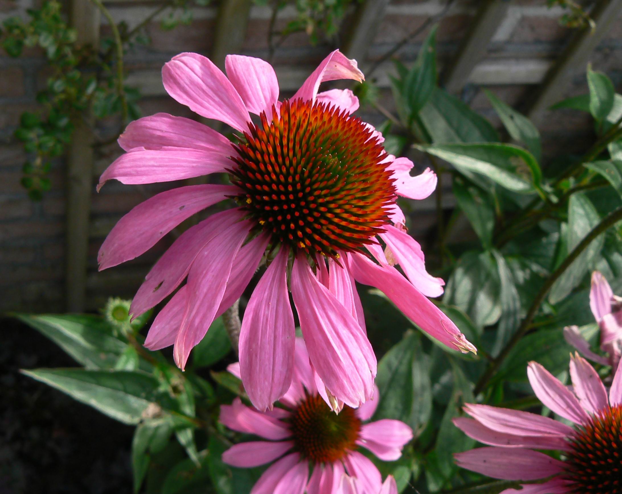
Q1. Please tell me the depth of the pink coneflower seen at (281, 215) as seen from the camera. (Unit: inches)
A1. Approx. 6.9 in

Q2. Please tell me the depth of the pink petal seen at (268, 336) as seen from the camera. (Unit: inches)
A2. Approx. 6.3 in

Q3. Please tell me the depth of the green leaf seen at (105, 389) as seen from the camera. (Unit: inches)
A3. Approx. 9.9 in

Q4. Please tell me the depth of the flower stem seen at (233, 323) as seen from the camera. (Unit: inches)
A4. Approx. 7.1 in

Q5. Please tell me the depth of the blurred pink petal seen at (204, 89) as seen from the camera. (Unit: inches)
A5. Approx. 6.8 in

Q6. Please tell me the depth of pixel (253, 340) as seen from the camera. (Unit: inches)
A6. Approx. 6.3 in

